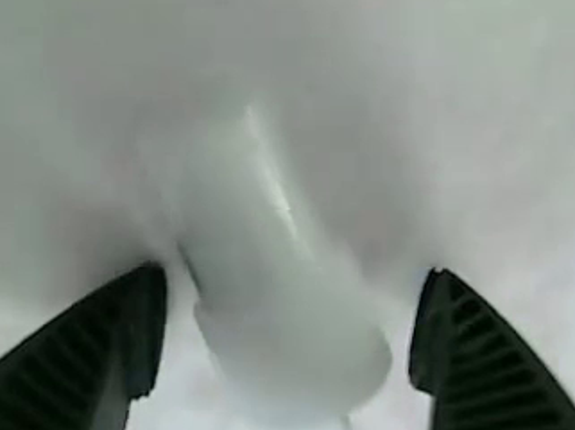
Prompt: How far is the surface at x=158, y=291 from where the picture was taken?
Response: Looks like 12.1 centimetres.

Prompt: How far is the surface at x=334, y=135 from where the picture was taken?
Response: Looks like 11.9 centimetres.

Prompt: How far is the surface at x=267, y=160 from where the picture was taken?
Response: Looks like 11.8 centimetres.

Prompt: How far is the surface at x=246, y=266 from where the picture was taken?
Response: Looks like 12.4 centimetres.

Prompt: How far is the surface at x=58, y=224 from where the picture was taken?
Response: Looks like 11.5 centimetres.

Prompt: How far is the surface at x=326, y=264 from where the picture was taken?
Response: Looks like 12.7 centimetres.

